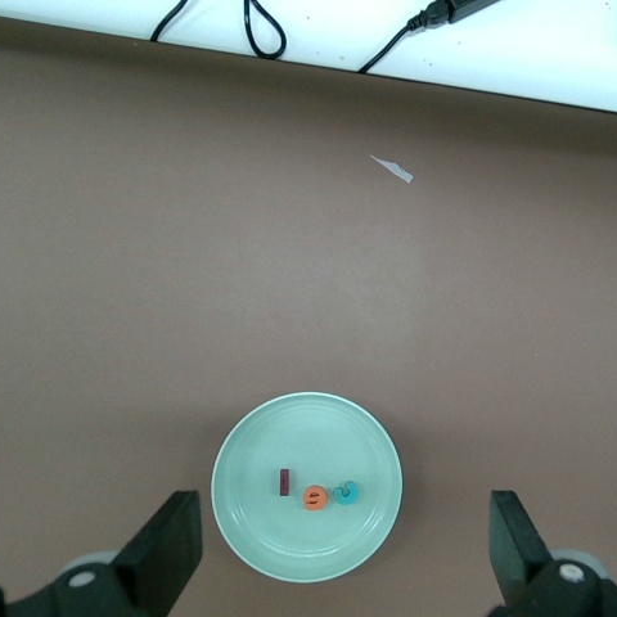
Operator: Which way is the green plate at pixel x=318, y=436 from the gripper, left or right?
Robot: Hmm, left.
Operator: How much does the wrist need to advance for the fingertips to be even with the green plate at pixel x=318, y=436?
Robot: Close to 37 cm.
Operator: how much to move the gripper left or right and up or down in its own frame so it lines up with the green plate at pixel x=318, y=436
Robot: You'd move 6 cm left and 10 cm down.
